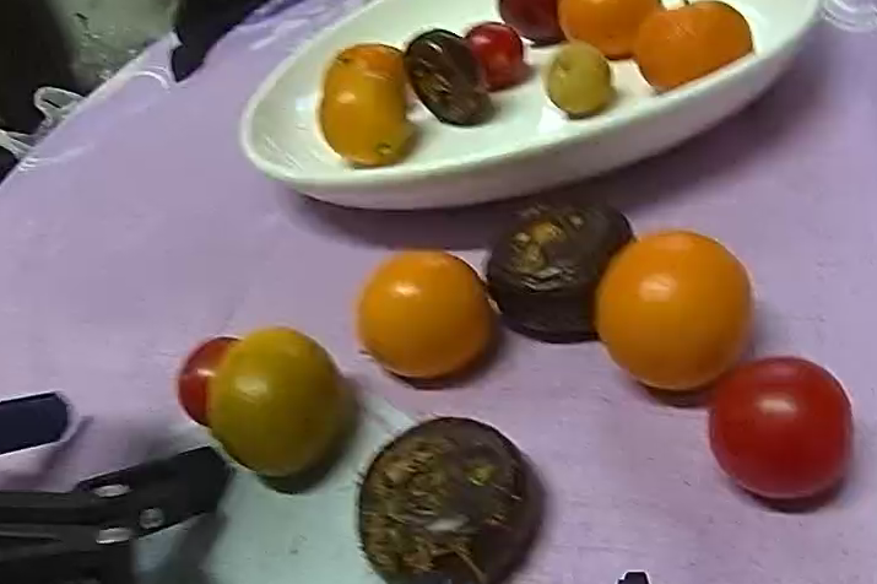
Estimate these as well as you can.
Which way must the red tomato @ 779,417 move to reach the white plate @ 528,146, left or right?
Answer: left
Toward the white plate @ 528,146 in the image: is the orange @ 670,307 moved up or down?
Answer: up
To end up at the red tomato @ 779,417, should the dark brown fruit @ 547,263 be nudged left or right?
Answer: right
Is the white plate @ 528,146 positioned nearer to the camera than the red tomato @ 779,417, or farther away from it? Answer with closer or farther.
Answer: farther
